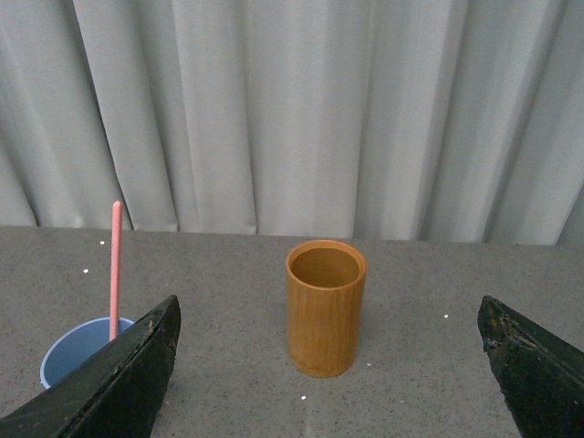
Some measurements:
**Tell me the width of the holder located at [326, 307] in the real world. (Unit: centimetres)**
The width across the holder located at [326, 307] works out to 7.4 cm.

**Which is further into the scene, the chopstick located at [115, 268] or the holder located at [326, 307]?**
Depth comparison of the chopstick located at [115, 268] and the holder located at [326, 307]: the farther is the holder.

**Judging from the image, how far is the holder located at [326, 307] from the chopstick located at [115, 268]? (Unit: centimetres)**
The actual distance between the holder located at [326, 307] and the chopstick located at [115, 268] is close to 18.5 cm.

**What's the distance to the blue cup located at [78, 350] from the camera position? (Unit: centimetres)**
Along the camera's viewing axis, the blue cup located at [78, 350] is 32.2 cm out.

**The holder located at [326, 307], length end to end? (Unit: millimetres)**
Along its longest axis, the holder located at [326, 307] measures 151 mm.

